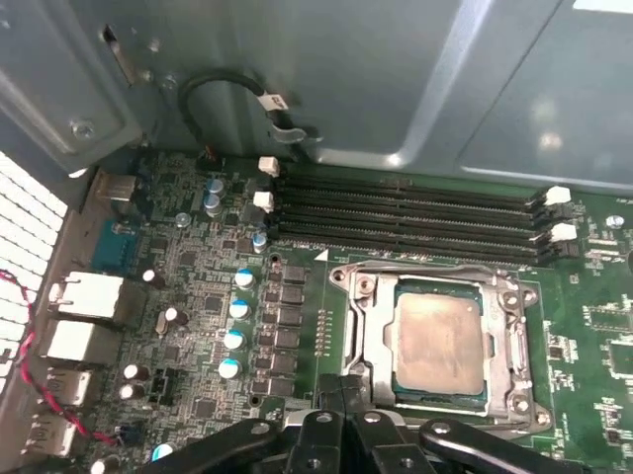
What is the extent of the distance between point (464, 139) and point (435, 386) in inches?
4.52

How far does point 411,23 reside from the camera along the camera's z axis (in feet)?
0.447

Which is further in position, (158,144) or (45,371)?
(158,144)

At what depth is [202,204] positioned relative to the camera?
20.4cm

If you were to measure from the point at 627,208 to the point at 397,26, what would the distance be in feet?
0.560

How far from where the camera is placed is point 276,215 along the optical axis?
0.656ft

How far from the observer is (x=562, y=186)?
212mm

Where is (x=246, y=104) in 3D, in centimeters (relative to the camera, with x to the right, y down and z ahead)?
(-3.1, -6.3, 18.0)

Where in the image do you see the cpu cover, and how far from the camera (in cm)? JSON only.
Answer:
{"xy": [361, 317], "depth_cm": 18.1}

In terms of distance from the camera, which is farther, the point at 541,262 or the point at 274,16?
the point at 541,262

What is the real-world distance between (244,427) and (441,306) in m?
0.110

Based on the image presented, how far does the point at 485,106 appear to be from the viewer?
166 mm

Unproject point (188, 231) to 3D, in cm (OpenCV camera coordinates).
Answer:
(-6.3, -0.5, 19.8)

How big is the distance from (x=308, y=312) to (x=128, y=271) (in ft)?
0.291

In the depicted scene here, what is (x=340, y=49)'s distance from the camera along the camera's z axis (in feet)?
0.493

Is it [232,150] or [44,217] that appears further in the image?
[232,150]

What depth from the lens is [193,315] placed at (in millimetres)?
183

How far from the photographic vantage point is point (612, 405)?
6.90 inches
